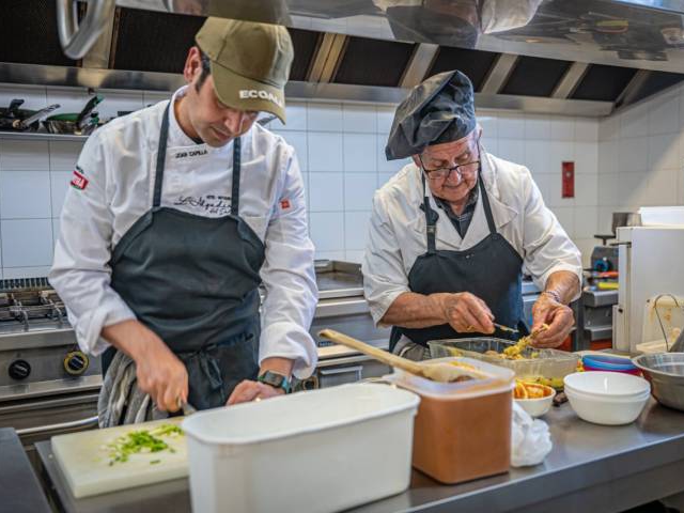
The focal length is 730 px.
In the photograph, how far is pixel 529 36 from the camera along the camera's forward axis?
175 centimetres

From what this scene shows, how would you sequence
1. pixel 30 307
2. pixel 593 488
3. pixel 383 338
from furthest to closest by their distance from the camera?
pixel 383 338
pixel 30 307
pixel 593 488

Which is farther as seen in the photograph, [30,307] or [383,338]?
[383,338]

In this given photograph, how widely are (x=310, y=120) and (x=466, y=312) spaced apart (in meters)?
2.15

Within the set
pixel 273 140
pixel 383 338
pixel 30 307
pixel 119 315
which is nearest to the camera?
pixel 119 315

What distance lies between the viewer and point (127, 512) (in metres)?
1.16

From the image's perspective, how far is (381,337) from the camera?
3.44 meters

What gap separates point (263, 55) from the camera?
1.51 meters

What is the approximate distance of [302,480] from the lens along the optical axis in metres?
1.08

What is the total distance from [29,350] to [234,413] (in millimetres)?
1710

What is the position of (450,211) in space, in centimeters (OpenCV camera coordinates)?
(34, -14, 228)

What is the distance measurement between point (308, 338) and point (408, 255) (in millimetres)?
622

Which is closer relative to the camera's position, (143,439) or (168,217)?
(143,439)

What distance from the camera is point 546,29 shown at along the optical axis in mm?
1713

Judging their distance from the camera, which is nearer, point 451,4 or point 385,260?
point 451,4

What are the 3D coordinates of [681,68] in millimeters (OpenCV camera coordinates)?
(1040, -575, 2243)

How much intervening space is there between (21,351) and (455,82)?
1763 millimetres

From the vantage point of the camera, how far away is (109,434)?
1.47 metres

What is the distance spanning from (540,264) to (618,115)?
117 inches

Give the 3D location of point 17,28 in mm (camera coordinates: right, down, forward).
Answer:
(-1321, -929, 2932)

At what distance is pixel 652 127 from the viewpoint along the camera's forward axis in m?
4.59

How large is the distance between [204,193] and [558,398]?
98 centimetres

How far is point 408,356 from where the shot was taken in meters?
2.27
